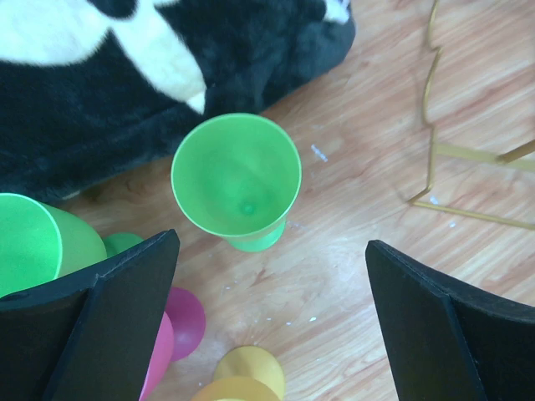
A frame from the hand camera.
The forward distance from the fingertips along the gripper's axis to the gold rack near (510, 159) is 16 centimeters.
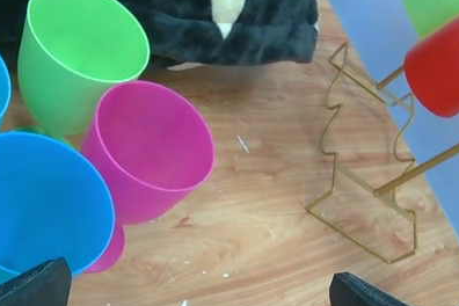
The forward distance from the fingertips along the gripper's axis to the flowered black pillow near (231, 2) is 34 centimeters.
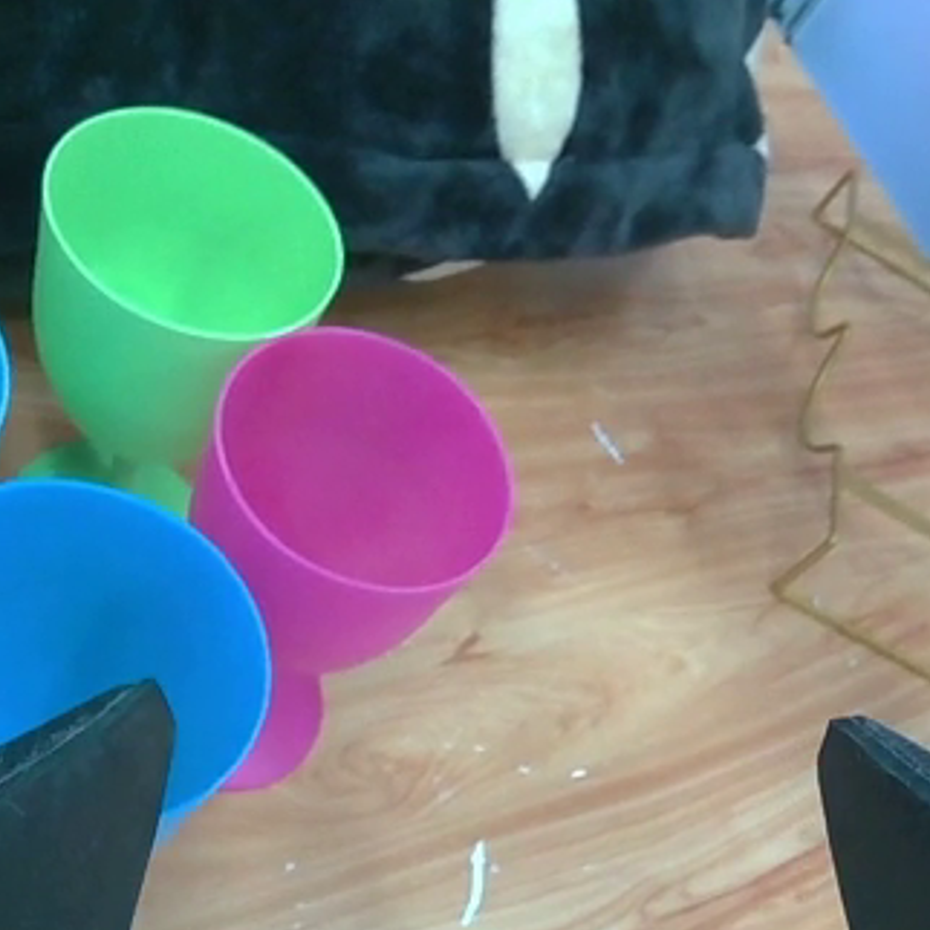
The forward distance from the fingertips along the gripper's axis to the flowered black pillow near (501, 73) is 32 centimeters.
